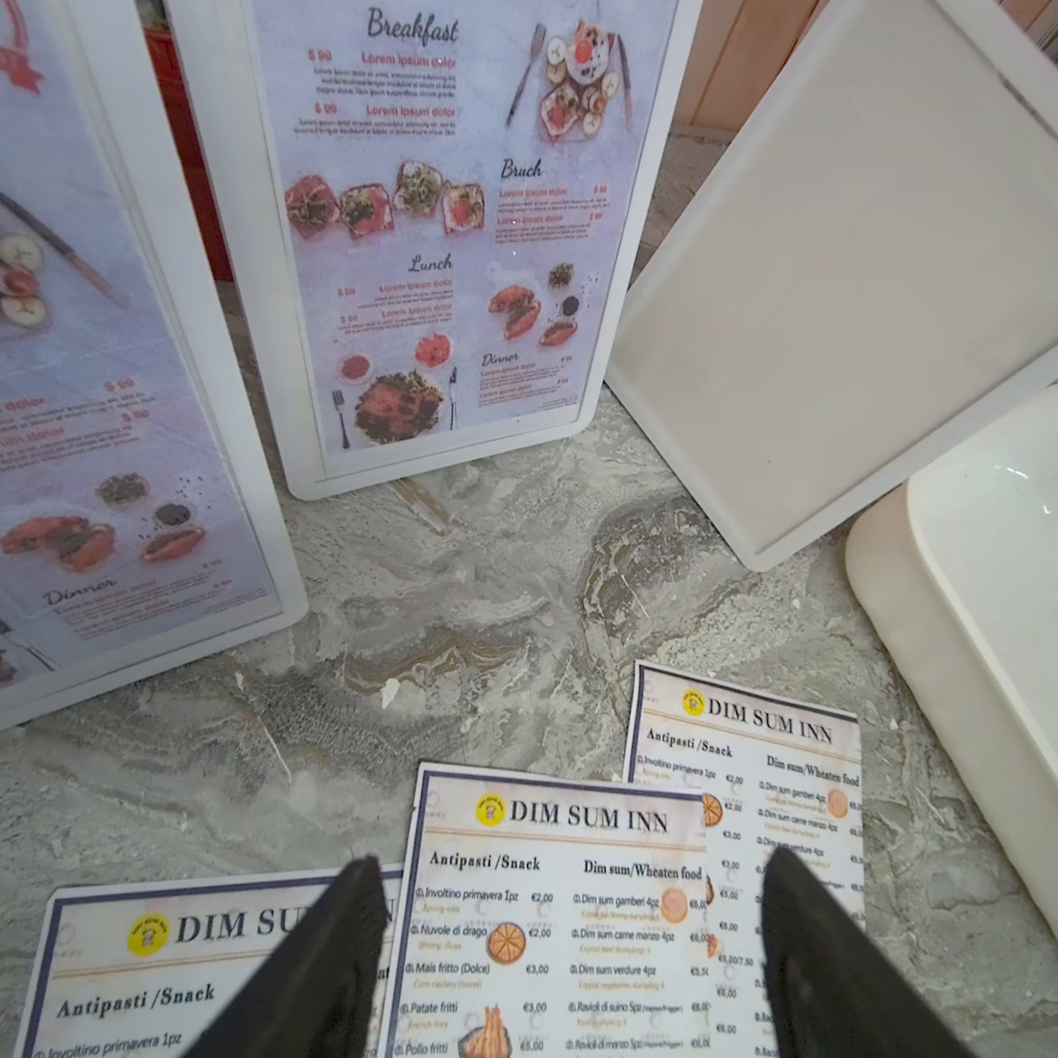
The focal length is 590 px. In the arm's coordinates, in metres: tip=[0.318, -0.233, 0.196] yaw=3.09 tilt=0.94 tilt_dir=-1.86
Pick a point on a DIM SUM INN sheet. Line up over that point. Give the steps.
DIM SUM INN sheet: pixel (547, 957)
Spot straight below the gripper: (441, 848)
Offset right in the image ≈ 0.048 m
Offset up in the image ≈ -0.039 m
Image right, in the arm's axes = (cos(yaw), sin(yaw)) = (cos(3.09), sin(3.09)) = (-0.999, 0.052)
Image up, in the arm's axes = (-sin(yaw), cos(yaw)) = (-0.052, -0.999)
Move = offset right · image right + offset up · image up = 0.048 · (-0.999, 0.052) + (-0.039) · (-0.052, -0.999) = (-0.046, 0.041) m
Target = tip + move = (0.318, -0.233) + (-0.046, 0.041) = (0.272, -0.192) m
Length of the move = √((-0.046)² + 0.041²) = 0.062 m
Lined up before the move (within 0.02 m)? 0.062 ≥ 0.02, so no
